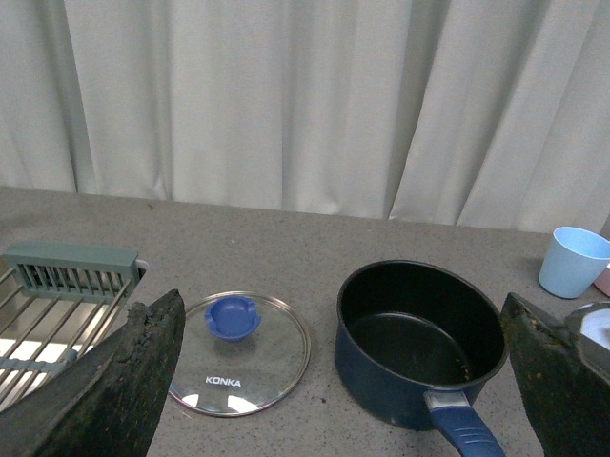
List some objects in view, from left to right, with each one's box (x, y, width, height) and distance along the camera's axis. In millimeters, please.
1. dish drying rack: [0, 241, 144, 169]; 592 mm
2. glass pot lid: [170, 291, 141, 126]; 434 mm
3. dark blue pot: [335, 261, 172, 194]; 467 mm
4. light blue cup: [539, 227, 71, 72]; 512 mm

